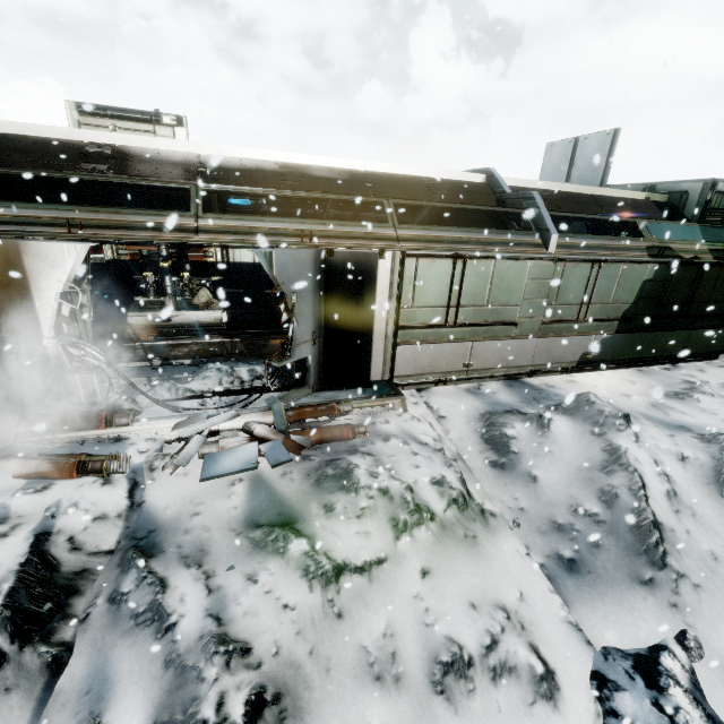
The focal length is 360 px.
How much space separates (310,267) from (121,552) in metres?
4.66

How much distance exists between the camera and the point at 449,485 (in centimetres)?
489

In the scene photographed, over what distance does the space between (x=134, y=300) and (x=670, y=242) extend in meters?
16.7

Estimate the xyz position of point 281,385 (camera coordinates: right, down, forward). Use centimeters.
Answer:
(-162, 46, 725)

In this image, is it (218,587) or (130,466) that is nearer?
(218,587)

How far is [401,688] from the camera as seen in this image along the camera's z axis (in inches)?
133

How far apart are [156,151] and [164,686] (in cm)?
858

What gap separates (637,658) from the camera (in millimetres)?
3889

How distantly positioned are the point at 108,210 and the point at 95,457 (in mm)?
3779

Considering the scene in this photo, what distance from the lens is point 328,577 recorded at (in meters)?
3.75

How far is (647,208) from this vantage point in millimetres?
11305

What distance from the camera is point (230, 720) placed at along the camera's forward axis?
8.87 feet

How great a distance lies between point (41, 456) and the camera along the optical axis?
480 cm

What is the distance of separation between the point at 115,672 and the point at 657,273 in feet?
39.8

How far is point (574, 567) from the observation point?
15.6 ft

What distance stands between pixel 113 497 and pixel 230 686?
2919 mm

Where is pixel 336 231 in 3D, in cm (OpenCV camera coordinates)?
(-47, -244, 675)

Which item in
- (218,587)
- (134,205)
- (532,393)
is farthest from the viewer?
(134,205)

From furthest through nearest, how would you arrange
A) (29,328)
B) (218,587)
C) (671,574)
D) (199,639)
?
(29,328) > (671,574) > (218,587) > (199,639)

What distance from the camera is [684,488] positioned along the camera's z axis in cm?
564

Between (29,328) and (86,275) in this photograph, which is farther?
(86,275)

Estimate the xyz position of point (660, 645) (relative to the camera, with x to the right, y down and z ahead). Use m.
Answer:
(3.33, 3.16, 4.04)
